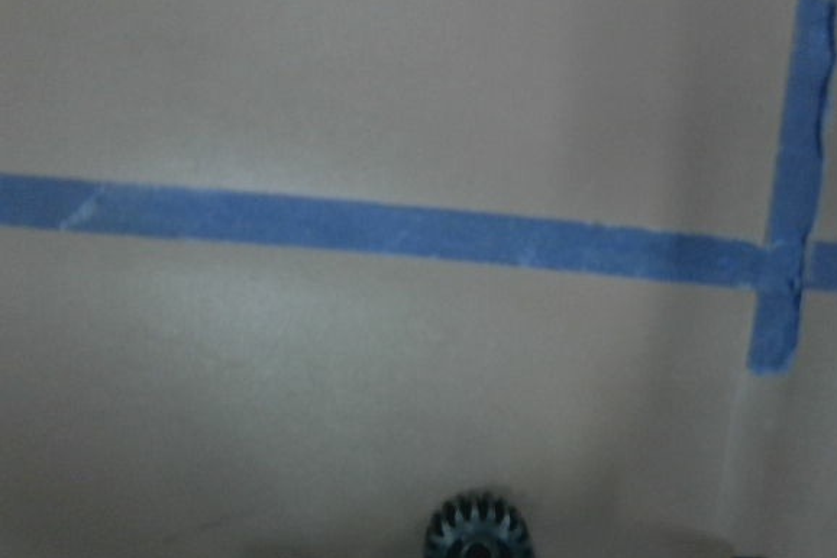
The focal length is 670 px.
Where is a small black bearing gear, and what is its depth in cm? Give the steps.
Pixel: (478, 541)
Edges: (425, 552), (532, 552)
Span in the image = 532 - 425 = 107 px
Physical span ≈ 2.2 cm
Depth = focal length · physical span / span in the image = 670 · 2.2 / 107 = 13.8 cm
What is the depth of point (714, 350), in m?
0.138
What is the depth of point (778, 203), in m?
0.135
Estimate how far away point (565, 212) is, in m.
0.134
